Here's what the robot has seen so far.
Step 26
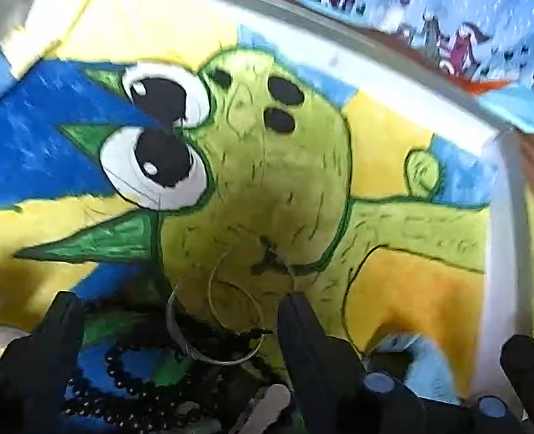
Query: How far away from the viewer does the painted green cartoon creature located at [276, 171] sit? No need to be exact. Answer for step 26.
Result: 9 inches.
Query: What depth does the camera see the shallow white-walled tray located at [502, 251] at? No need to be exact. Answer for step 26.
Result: 10 inches.
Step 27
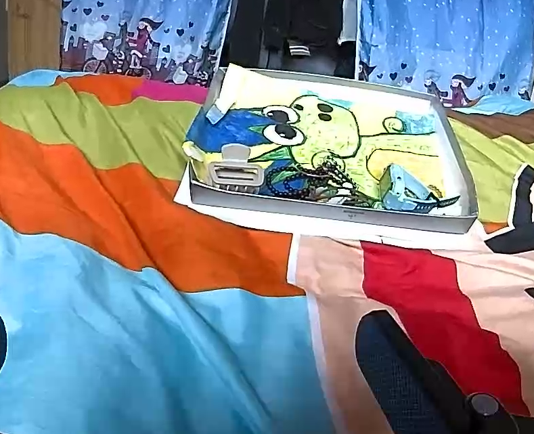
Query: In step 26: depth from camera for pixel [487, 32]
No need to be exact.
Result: 33 inches.
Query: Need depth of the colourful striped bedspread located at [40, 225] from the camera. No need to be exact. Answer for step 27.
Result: 14 inches.
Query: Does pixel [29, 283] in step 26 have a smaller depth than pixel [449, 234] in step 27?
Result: Yep.
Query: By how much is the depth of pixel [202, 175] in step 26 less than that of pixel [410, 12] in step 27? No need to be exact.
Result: 37 inches.
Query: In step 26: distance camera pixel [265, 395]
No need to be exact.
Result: 7 inches.
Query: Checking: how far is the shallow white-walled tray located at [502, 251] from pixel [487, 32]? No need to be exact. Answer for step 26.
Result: 32 inches.
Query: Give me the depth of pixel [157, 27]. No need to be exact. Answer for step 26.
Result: 9 inches.
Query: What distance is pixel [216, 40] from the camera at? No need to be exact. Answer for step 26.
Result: 9 inches.
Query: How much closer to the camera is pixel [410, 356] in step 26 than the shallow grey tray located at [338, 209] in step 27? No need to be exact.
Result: 10 inches.
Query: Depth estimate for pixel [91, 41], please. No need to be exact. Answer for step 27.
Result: 49 inches.
